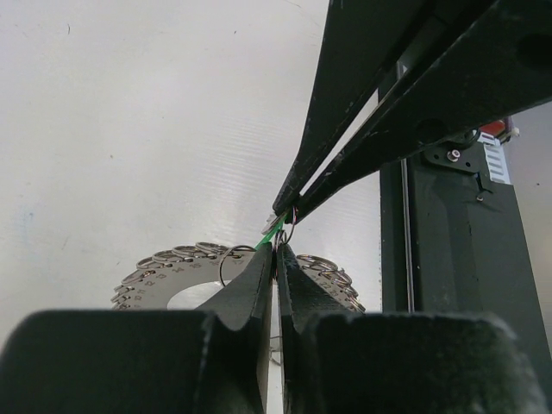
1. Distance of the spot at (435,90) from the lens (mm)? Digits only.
79
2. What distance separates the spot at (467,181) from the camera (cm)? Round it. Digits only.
38
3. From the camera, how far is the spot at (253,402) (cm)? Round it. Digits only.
7
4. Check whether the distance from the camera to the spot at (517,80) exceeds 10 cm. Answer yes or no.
no
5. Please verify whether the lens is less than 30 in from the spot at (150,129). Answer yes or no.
yes
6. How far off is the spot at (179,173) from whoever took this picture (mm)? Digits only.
309
